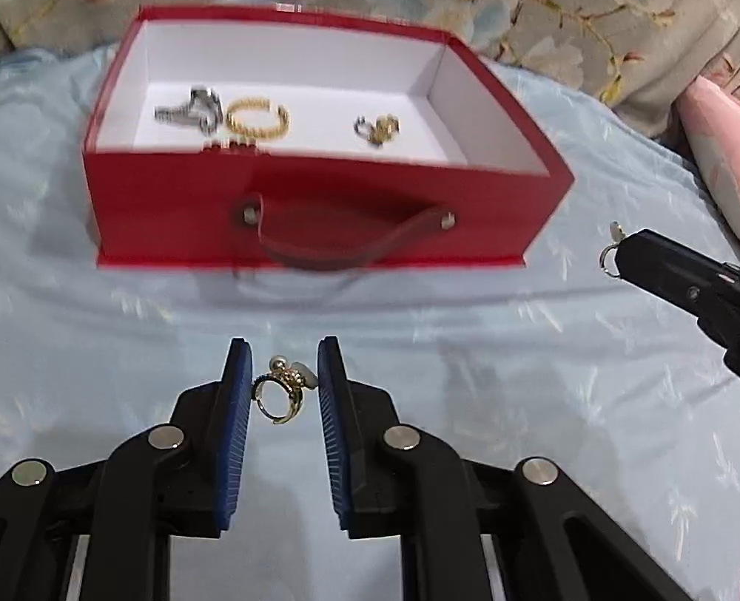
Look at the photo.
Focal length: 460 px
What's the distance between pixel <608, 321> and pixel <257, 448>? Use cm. 29.6 cm
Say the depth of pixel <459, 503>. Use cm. 6.6 cm
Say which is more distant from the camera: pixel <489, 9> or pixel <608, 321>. Pixel <489, 9>
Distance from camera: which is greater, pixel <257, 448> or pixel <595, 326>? Pixel <595, 326>
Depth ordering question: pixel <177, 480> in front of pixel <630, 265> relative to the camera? Yes
